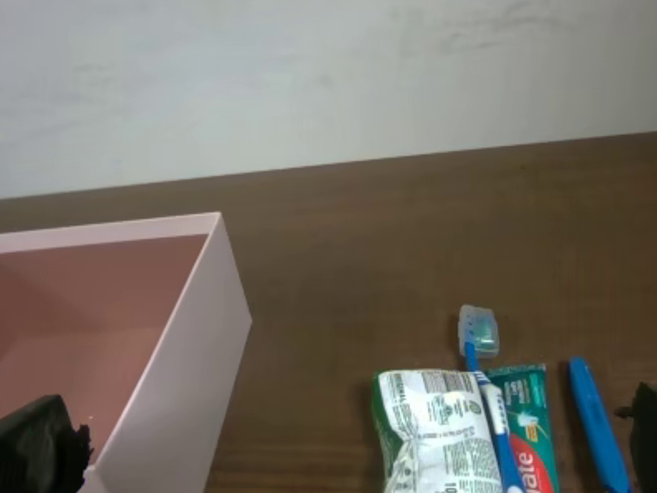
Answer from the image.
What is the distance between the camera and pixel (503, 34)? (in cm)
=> About 54.7 cm.
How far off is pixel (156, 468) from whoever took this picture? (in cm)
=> Its depth is about 23.5 cm.
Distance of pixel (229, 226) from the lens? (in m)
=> Its depth is about 0.534 m.
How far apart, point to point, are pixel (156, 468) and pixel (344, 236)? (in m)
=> Around 0.284 m.
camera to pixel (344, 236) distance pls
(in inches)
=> Looks like 19.0 in.
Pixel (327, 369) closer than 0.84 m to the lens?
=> Yes.
